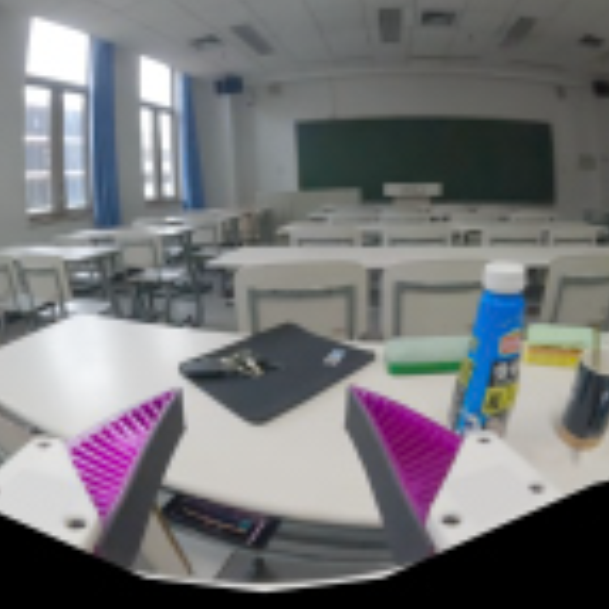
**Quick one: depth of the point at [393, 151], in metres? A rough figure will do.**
~6.21 metres

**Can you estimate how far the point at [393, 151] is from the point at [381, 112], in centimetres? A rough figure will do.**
~76 centimetres

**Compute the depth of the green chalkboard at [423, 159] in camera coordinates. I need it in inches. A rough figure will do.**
~243 inches

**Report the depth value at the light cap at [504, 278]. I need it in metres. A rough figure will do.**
~0.31 metres

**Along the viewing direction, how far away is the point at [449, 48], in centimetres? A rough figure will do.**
~471 centimetres

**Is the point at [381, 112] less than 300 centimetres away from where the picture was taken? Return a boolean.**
false

